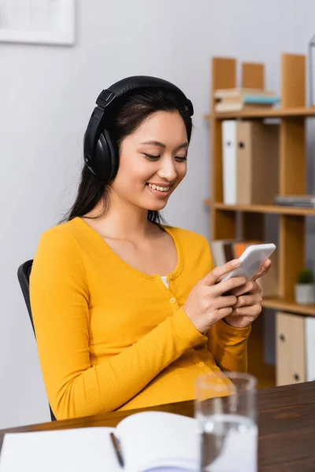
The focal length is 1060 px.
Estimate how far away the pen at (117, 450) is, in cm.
171.0
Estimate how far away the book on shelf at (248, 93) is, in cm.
352.6
